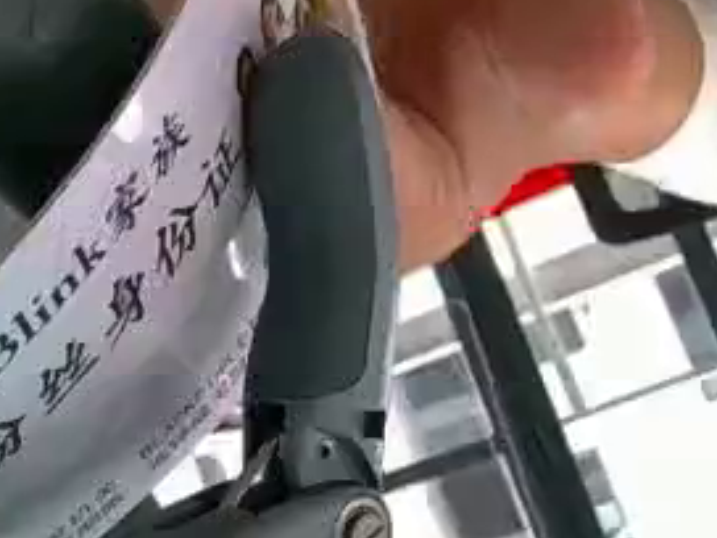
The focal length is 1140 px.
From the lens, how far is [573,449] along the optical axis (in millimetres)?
3625

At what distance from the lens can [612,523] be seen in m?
3.565

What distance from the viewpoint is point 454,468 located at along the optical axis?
3.725 meters

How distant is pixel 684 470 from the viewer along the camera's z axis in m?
3.528

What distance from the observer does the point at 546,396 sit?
140.50 inches

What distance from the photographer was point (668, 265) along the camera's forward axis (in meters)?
3.619

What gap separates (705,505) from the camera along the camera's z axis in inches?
137.74
